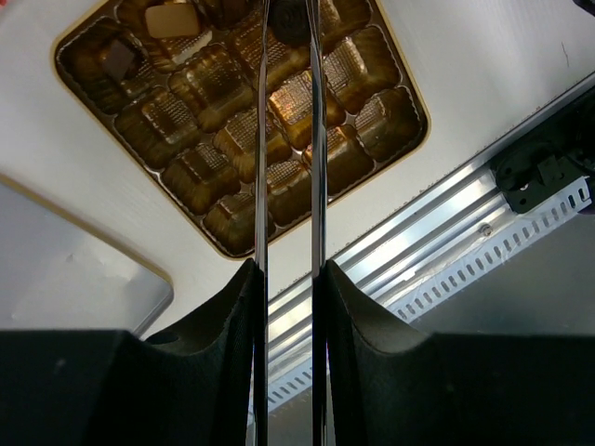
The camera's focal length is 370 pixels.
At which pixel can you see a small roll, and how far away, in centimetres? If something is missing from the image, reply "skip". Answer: skip
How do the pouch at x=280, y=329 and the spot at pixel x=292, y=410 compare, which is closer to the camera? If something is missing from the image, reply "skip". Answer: skip
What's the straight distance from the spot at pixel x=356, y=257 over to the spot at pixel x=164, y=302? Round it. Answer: The distance is about 19 cm.
